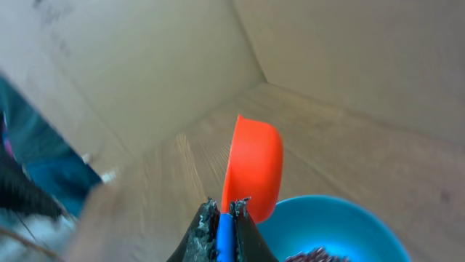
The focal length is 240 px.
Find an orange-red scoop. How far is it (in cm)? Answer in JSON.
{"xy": [254, 172], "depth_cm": 11.9}
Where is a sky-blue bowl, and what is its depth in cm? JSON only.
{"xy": [314, 221], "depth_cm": 25.8}
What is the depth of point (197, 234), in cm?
6.6
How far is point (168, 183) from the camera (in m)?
0.640
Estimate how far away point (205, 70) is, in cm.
88.0
